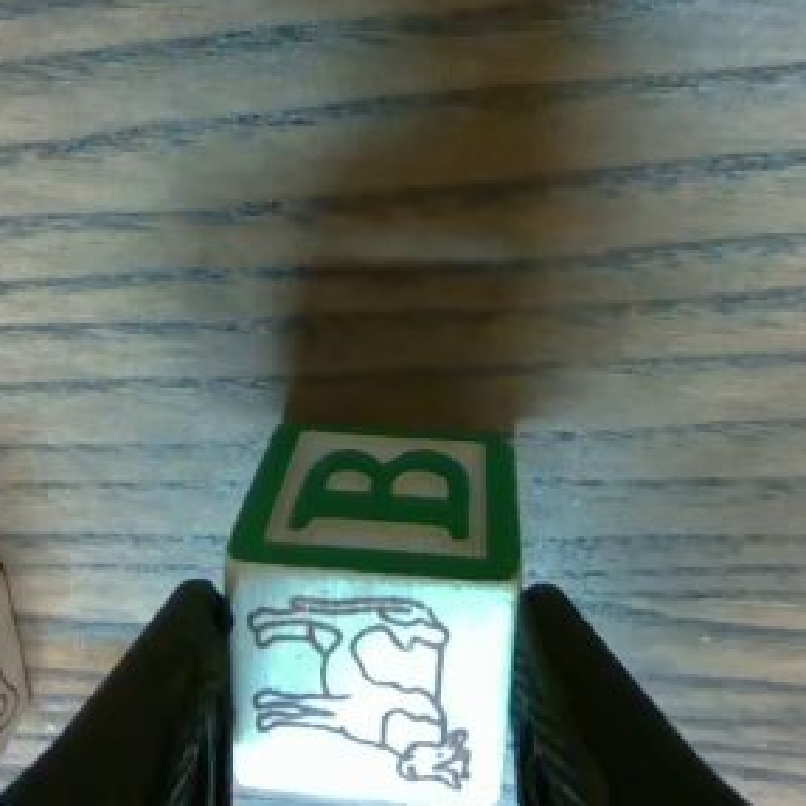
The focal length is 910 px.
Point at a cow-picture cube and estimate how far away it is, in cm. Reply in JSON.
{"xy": [372, 554], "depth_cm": 8.7}
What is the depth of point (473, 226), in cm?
10.6
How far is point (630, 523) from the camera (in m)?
0.119
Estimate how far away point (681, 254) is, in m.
0.106
